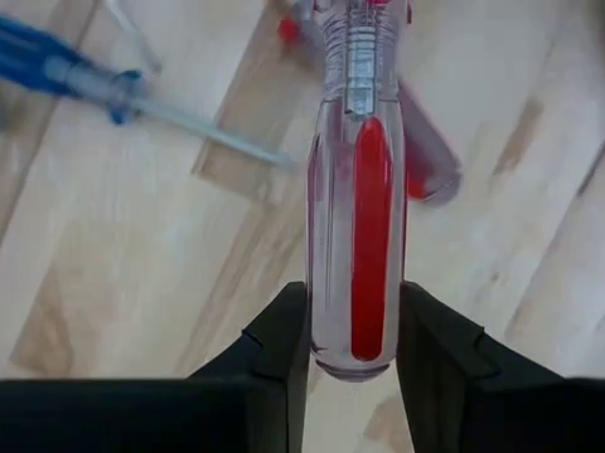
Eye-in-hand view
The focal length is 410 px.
viewer distance to the spot at pixel column 88, row 312:
20 cm.
sensor-to-spot at pixel column 436, row 261 distance:
20 cm.
true distance the spot at pixel column 381, row 418 to the spot at pixel column 88, row 194:
18 cm.
depth of the spot at pixel column 279, row 167:
19 cm.
